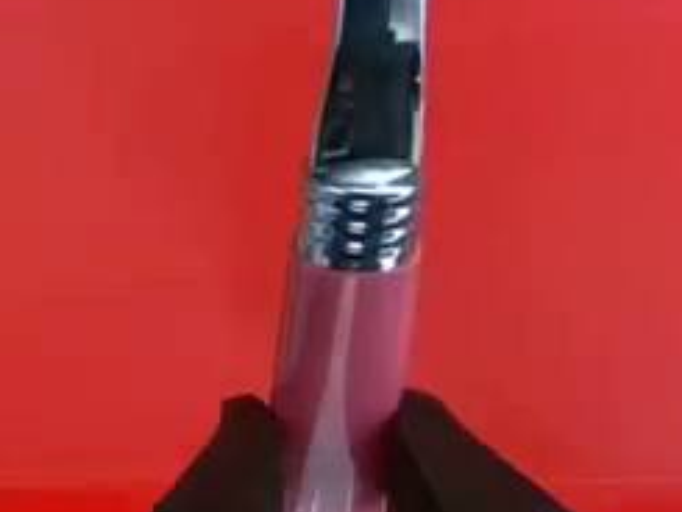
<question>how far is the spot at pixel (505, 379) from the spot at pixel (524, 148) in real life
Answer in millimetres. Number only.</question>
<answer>69</answer>
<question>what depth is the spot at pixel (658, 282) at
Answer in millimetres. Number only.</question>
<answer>275</answer>
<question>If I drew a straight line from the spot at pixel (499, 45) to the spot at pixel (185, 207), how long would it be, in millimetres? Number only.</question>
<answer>98</answer>
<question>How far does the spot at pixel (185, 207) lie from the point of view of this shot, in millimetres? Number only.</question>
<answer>258</answer>
